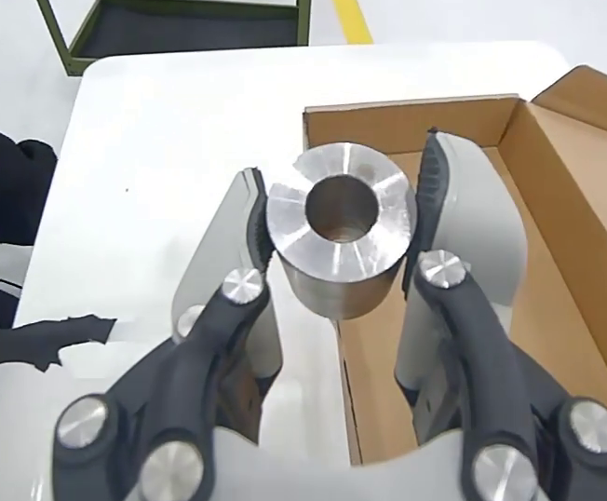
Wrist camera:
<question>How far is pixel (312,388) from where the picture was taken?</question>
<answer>Approx. 32.4cm</answer>
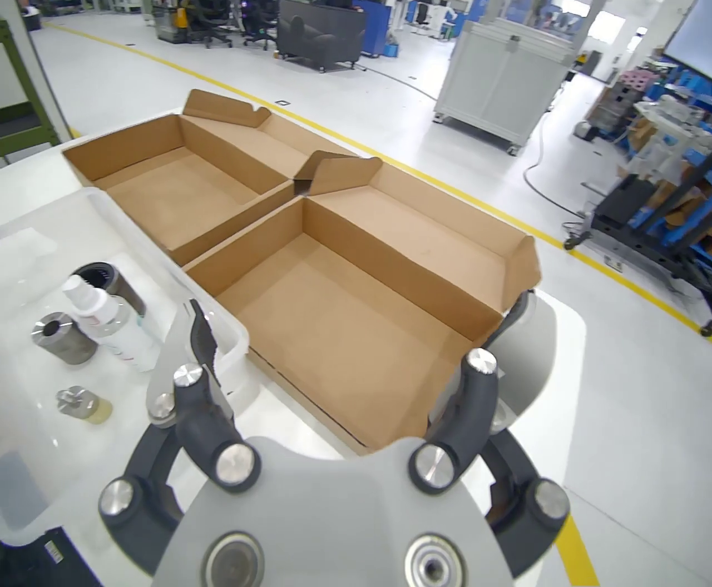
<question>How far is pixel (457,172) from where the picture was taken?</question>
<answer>Approx. 194.1cm</answer>
